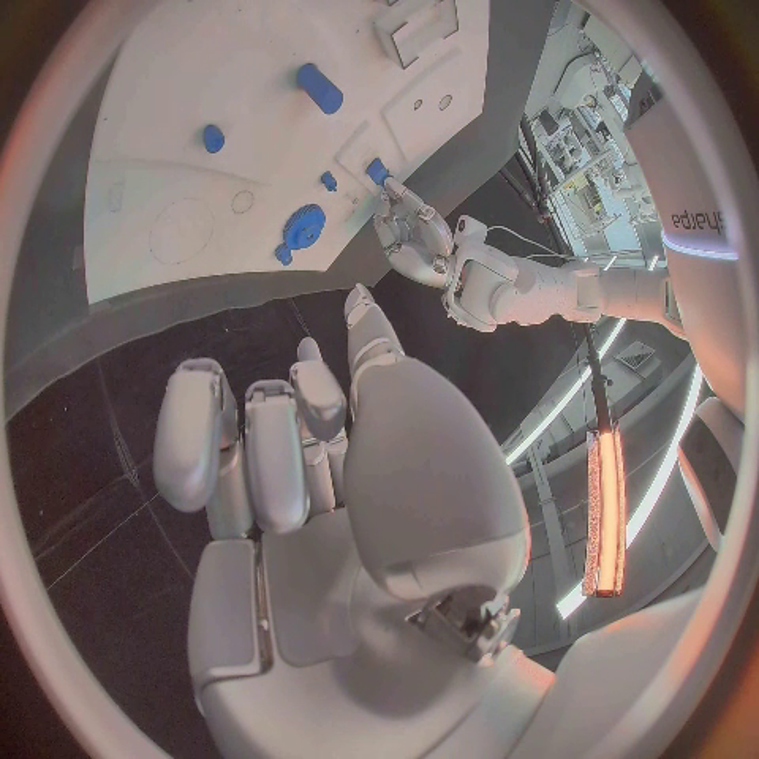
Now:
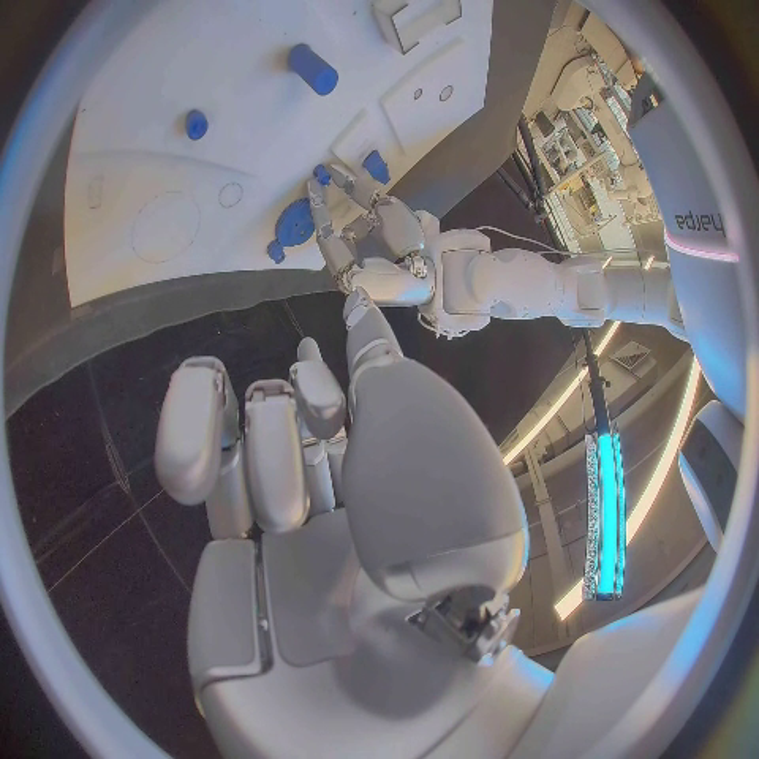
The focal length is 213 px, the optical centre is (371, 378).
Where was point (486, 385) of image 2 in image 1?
[489, 383]
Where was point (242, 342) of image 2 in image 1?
[249, 339]
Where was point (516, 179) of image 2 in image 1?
[519, 179]
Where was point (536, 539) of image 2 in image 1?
[539, 539]
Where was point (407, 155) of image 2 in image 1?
[408, 161]
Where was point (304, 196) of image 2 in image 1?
[311, 202]
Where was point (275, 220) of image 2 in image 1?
[284, 225]
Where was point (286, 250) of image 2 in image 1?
[294, 253]
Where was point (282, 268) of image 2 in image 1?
[289, 269]
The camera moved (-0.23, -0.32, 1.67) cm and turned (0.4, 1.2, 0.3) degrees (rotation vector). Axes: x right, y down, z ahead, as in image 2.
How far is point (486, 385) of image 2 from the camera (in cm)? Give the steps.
In image 1: (489, 383)
Lens distortion: too large to triangulate
Depth by eye: about 111.7 cm
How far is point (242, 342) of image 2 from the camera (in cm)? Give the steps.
In image 1: (249, 339)
Lens distortion: too large to triangulate
Depth by eye: about 71.6 cm
